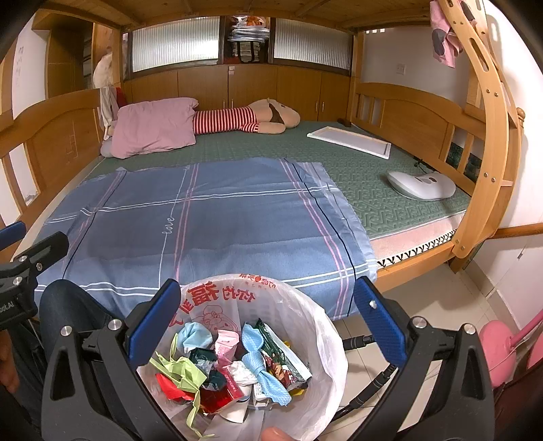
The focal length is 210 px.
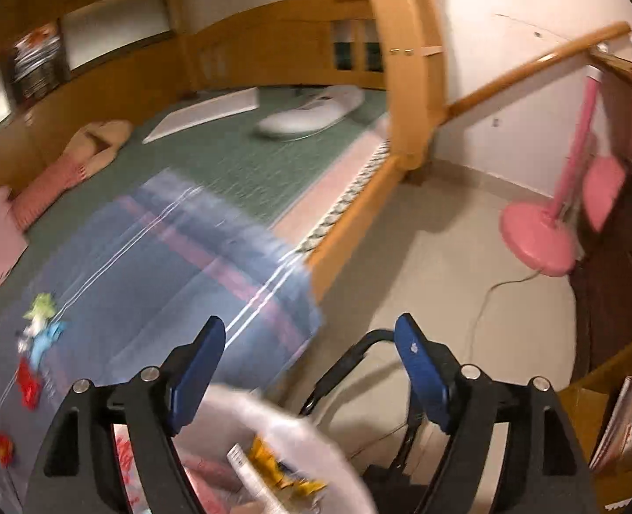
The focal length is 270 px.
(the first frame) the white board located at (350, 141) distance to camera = 1.141 m
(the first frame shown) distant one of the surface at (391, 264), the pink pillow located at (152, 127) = the pink pillow located at (152, 127)
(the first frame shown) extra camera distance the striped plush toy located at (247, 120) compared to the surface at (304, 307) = 0.908 m
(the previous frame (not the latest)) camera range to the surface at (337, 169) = 0.783 m
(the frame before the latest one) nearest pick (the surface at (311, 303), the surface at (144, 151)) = the surface at (311, 303)
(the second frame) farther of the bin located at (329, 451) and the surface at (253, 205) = the surface at (253, 205)
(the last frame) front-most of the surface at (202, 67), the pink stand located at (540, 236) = the pink stand located at (540, 236)
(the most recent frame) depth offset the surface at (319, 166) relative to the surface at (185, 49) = -0.618 m
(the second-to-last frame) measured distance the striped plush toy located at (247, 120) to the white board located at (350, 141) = 0.637 m
